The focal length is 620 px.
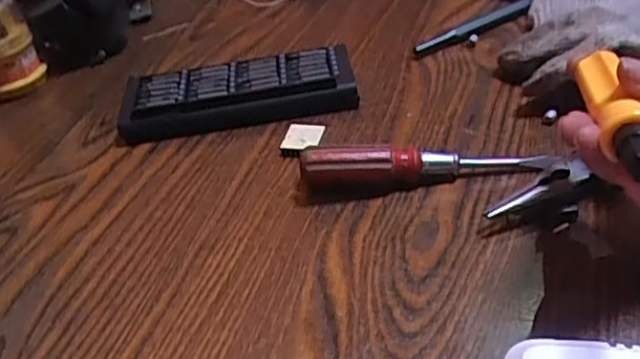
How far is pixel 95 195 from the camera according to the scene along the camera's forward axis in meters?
0.364

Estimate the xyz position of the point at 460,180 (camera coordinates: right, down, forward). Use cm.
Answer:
(7.7, 0.1, 33.7)

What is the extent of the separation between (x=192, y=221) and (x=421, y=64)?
19.8cm

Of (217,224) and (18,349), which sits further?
(217,224)

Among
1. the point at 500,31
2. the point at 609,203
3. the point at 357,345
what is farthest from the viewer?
the point at 500,31

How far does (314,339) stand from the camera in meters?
0.273

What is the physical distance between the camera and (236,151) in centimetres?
38.4

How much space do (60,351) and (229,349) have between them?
0.261ft

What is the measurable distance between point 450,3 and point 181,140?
9.24 inches

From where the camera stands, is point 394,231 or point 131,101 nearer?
point 394,231

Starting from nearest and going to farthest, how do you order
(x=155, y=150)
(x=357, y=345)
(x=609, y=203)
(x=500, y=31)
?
1. (x=357, y=345)
2. (x=609, y=203)
3. (x=155, y=150)
4. (x=500, y=31)

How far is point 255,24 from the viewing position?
508mm

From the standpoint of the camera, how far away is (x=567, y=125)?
231mm

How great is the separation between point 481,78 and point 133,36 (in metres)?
0.288

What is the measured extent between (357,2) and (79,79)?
230 mm

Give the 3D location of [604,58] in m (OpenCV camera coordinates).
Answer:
(0.125, -0.053, 0.273)

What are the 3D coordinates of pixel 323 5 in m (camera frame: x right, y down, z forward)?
(0.003, -0.144, 0.513)

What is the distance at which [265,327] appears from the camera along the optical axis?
281 millimetres

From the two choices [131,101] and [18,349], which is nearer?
[18,349]

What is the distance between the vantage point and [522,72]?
398mm

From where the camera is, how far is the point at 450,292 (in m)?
0.283

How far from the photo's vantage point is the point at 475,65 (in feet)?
1.362

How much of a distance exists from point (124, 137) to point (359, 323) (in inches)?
8.32
